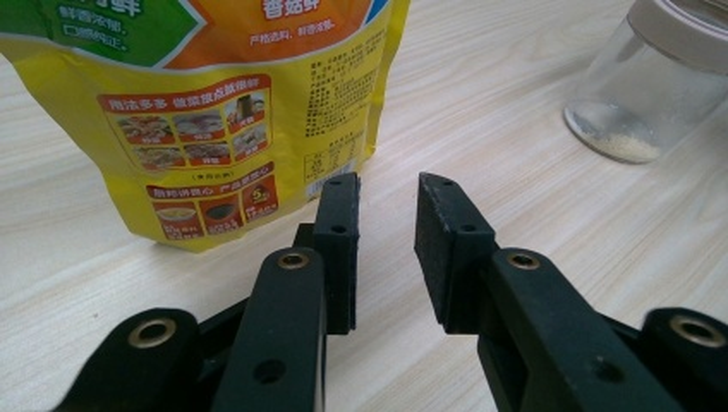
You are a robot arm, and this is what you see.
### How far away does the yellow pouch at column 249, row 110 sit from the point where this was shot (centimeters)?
13.1

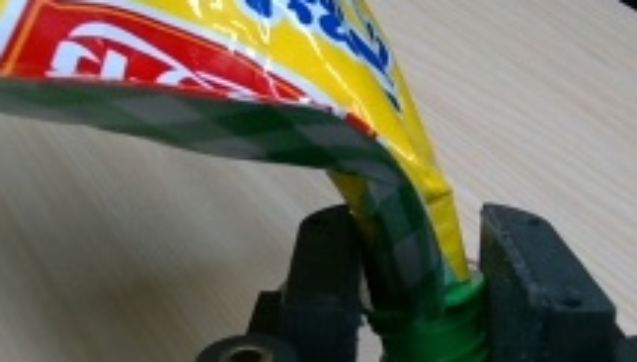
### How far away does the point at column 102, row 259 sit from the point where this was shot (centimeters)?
24.4

